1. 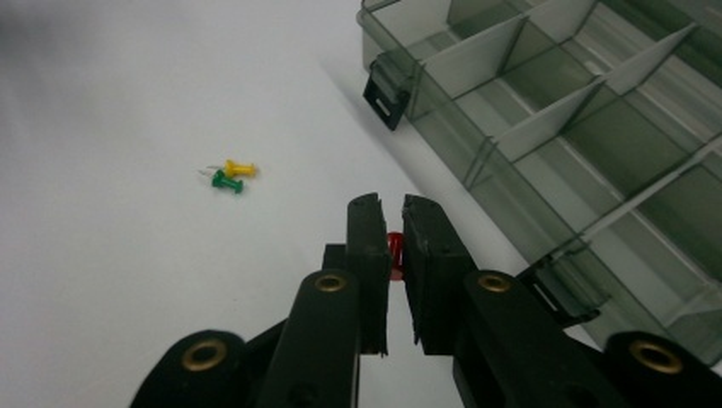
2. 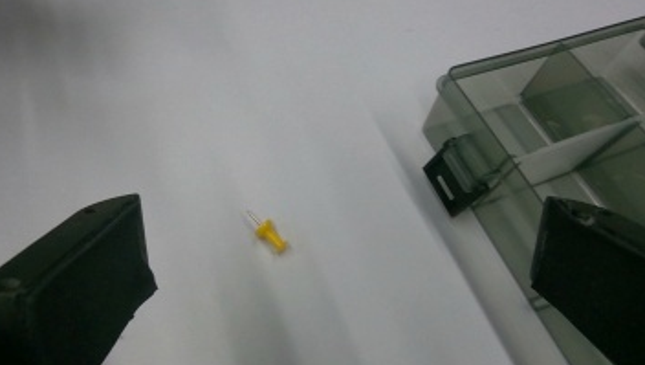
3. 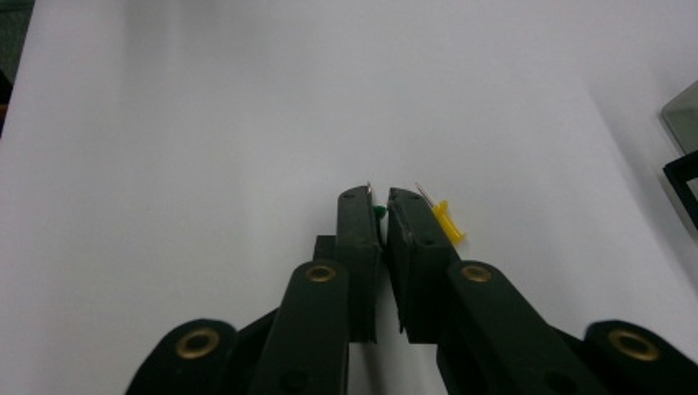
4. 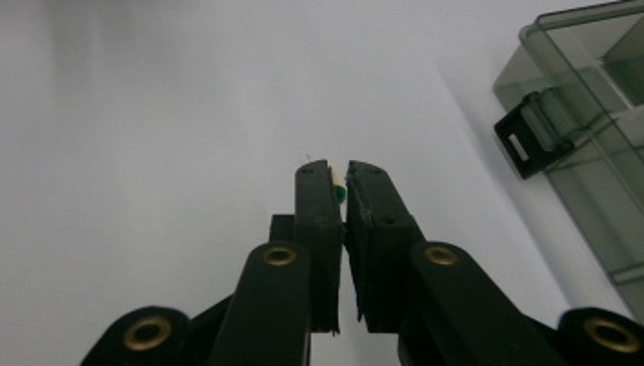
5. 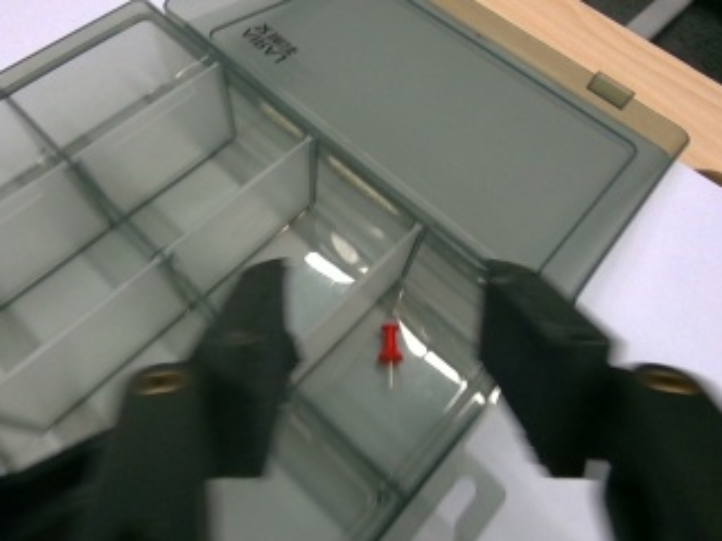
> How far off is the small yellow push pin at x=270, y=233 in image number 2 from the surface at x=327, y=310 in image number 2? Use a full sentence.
Taking depth into account, the surface at x=327, y=310 in image number 2 and the small yellow push pin at x=270, y=233 in image number 2 are 3.9 cm apart.
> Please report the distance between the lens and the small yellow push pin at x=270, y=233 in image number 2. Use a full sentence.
In camera coordinates, the small yellow push pin at x=270, y=233 in image number 2 has a depth of 16.6 cm.
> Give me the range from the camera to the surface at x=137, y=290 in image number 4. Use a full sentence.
The range from the camera to the surface at x=137, y=290 in image number 4 is 14.0 cm.
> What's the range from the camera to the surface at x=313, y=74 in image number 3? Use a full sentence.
The surface at x=313, y=74 in image number 3 appears at a camera distance of 14.0 cm.
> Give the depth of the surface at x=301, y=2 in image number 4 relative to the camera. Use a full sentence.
Seen from the camera, the surface at x=301, y=2 in image number 4 lies at a depth of 21.0 cm.
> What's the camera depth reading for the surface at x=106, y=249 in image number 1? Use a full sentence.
Along the camera's viewing axis, the surface at x=106, y=249 in image number 1 is 16.8 cm out.
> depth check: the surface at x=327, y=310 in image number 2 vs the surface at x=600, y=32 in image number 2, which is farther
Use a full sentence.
Between the surface at x=327, y=310 in image number 2 and the surface at x=600, y=32 in image number 2, the object deeper in the scene is the surface at x=600, y=32 in image number 2.
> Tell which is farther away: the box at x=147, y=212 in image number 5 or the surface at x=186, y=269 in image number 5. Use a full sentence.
Comparing the box at x=147, y=212 in image number 5 with the surface at x=186, y=269 in image number 5, the object at greater depth is the box at x=147, y=212 in image number 5.
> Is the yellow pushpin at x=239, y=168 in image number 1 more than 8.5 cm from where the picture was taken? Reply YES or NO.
YES
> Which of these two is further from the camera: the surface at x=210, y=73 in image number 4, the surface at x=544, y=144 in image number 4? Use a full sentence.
Of the surface at x=210, y=73 in image number 4 and the surface at x=544, y=144 in image number 4, the one with the larger depth is the surface at x=210, y=73 in image number 4.
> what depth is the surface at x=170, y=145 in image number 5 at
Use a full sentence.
The camera's distance to the surface at x=170, y=145 in image number 5 comes out to 18.4 cm.
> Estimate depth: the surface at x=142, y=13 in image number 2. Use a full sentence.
Seen from the camera, the surface at x=142, y=13 in image number 2 lies at a depth of 23.1 cm.
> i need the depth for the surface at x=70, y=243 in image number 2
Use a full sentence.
The distance between the lens and the surface at x=70, y=243 in image number 2 is 6.6 cm.
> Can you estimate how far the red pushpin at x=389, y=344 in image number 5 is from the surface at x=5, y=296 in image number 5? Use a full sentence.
The actual distance between the surface at x=5, y=296 in image number 5 and the red pushpin at x=389, y=344 in image number 5 is close to 13.8 cm.
